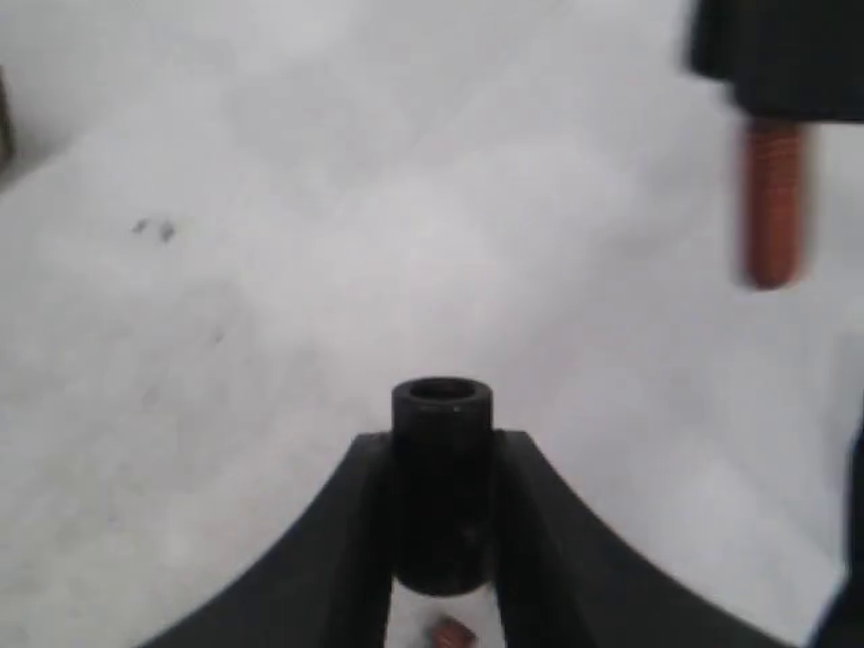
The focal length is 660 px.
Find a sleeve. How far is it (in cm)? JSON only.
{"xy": [444, 502], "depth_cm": 10.8}
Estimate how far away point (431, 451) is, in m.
0.107
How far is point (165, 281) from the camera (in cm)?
28.0
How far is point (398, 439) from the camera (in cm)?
11.1
